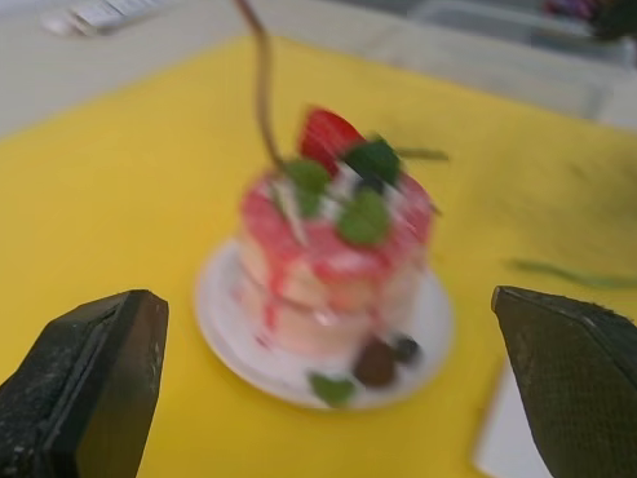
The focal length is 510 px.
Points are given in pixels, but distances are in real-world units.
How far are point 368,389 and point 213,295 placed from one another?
0.273ft

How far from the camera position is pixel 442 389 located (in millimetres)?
219

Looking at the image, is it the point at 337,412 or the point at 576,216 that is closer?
the point at 337,412

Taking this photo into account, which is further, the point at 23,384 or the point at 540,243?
the point at 540,243

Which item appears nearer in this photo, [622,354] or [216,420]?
[622,354]

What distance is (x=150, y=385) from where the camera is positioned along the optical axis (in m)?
0.085

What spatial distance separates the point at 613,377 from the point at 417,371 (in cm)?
15.2

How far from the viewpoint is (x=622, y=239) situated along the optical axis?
328mm

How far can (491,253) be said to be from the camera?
0.302 metres

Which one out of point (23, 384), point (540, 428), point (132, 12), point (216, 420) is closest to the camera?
point (23, 384)

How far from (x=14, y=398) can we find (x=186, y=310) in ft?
0.584

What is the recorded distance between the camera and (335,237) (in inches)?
7.29

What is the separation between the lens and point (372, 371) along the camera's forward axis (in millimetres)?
208

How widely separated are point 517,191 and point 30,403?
13.84 inches

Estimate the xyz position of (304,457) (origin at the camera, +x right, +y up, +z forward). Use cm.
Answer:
(-0.5, -8.3, 18.8)

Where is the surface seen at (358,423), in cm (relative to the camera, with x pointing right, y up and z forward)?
(1.6, -7.4, 20.1)

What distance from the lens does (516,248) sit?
0.309m

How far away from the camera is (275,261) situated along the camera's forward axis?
0.189 meters

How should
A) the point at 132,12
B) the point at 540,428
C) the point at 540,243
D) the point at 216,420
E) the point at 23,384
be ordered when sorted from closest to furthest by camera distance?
the point at 23,384
the point at 540,428
the point at 216,420
the point at 540,243
the point at 132,12

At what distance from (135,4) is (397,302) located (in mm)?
588

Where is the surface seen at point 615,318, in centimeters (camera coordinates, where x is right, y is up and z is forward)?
(4.5, -1.2, 7.9)

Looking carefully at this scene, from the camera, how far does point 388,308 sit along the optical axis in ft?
0.670

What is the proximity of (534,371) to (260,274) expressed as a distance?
126 millimetres
